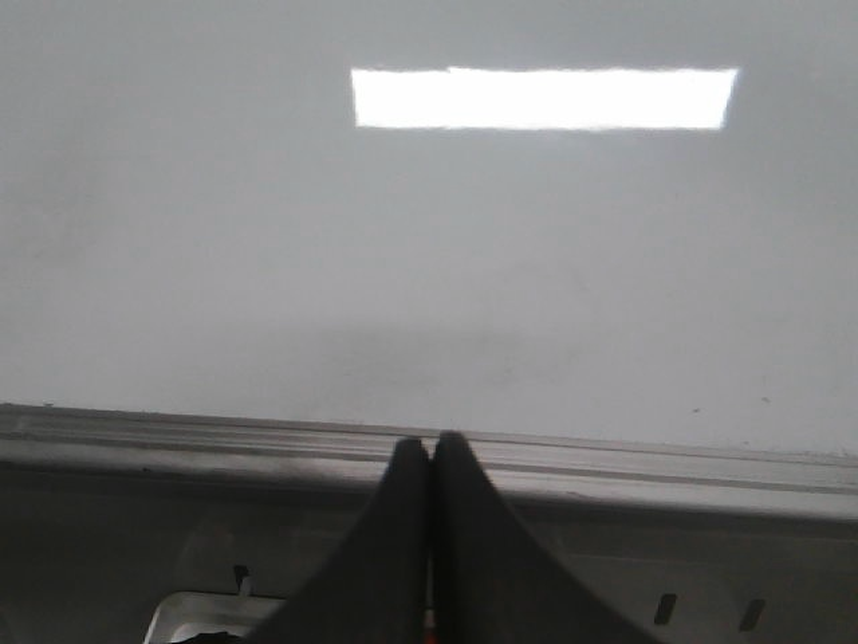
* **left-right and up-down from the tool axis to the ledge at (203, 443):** 73 mm to the left; 43 mm down
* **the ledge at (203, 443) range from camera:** 210 mm
